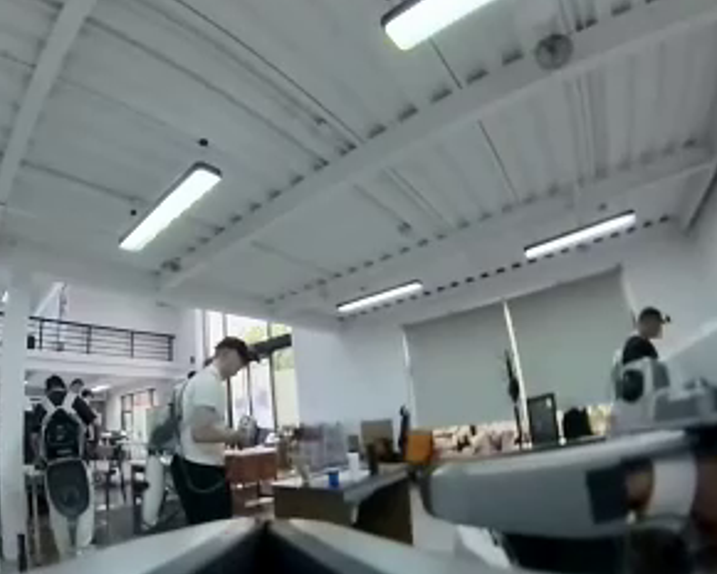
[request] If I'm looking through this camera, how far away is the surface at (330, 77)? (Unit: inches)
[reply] about 76.6 in
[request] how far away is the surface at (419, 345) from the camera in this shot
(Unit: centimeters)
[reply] about 544.9 cm
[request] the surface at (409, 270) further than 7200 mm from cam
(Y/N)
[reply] N
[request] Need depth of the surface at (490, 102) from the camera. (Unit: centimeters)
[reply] about 207.2 cm
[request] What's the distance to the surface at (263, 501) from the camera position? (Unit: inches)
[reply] about 151.3 in
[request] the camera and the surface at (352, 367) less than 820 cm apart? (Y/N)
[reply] Y
